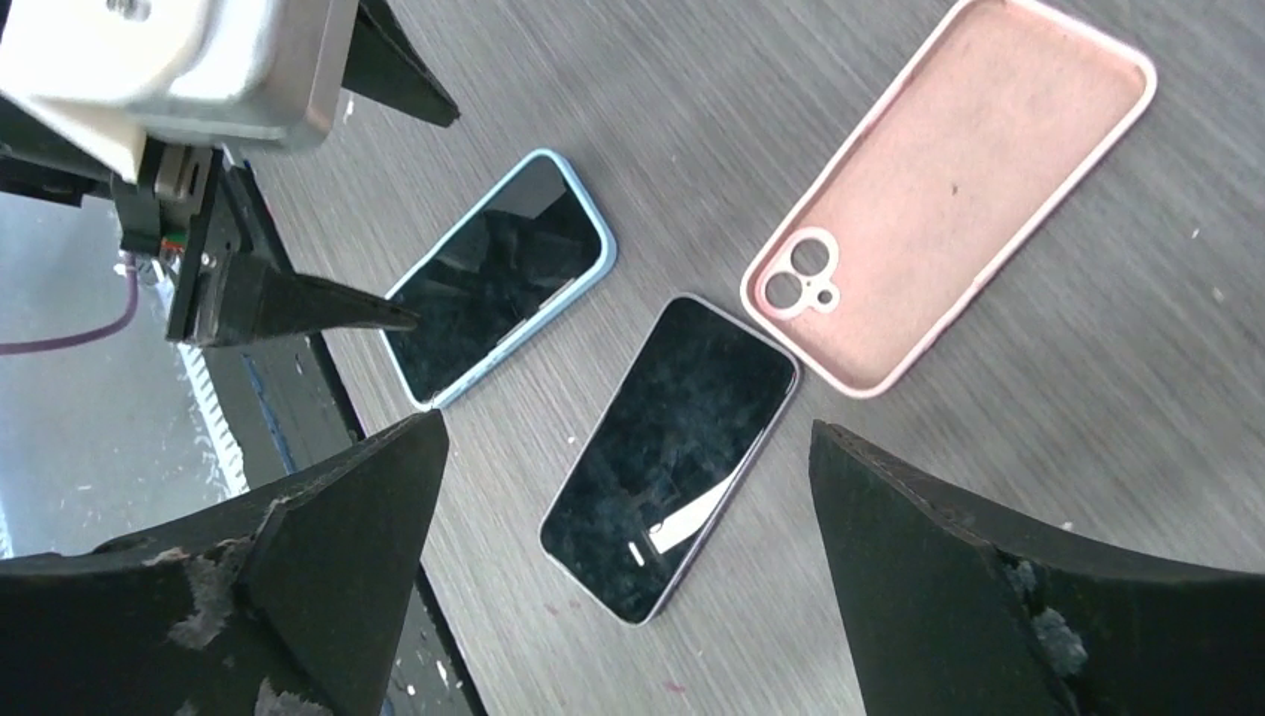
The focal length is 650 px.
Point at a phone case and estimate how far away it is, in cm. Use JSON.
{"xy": [1016, 96], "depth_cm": 23.8}
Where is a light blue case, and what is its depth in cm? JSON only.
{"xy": [591, 276], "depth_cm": 31.5}
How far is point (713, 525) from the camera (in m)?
0.289
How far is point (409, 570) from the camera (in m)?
0.130
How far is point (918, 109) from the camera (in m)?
0.254
